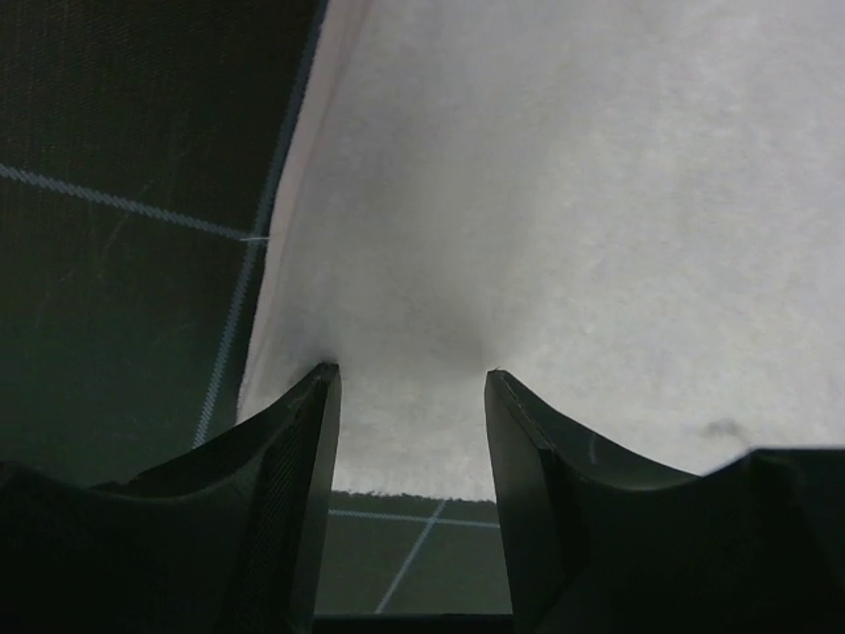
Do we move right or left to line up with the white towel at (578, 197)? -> right
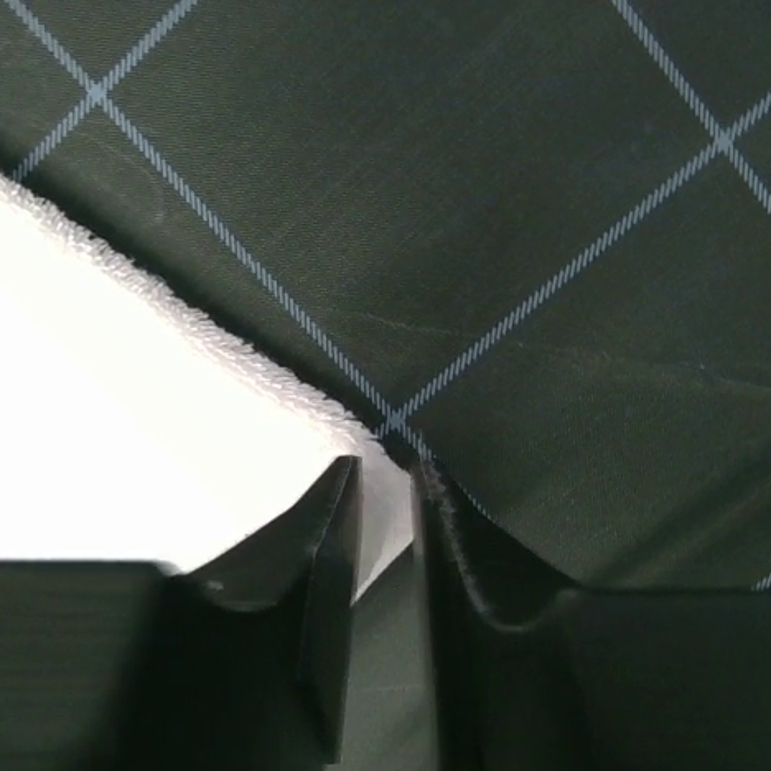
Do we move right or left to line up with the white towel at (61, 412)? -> left
